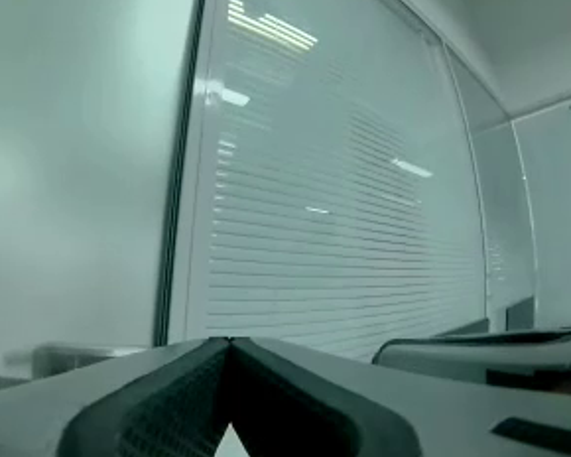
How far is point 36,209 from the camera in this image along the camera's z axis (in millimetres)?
311

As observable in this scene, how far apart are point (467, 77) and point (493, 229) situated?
868mm

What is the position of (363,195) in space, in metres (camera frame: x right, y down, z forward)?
(0.189, -0.076, 0.726)

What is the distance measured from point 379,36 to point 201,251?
0.970m

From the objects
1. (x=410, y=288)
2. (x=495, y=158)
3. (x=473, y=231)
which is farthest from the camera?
(x=495, y=158)

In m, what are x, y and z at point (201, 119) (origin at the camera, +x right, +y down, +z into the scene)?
(-0.137, -0.184, 0.462)

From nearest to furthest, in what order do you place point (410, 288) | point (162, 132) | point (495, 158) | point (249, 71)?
point (162, 132), point (249, 71), point (410, 288), point (495, 158)

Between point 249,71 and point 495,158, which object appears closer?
point 249,71

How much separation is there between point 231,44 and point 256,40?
7.6 cm

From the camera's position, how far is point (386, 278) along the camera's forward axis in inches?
29.85

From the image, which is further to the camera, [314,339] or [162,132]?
[314,339]

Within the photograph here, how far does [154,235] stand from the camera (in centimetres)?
41.6

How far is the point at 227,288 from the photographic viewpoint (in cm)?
47.9

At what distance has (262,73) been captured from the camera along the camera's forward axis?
1.874 feet

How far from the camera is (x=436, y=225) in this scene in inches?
37.75

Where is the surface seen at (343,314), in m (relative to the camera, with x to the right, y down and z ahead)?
(0.127, 0.185, 0.650)

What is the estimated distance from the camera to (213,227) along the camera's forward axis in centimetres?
46.9

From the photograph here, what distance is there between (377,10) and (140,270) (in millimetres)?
1196

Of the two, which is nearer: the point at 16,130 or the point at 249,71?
the point at 16,130

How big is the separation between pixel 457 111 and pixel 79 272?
1552 mm

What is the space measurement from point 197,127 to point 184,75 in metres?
0.112

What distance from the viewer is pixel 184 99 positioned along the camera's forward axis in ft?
1.519

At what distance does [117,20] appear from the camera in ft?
1.280
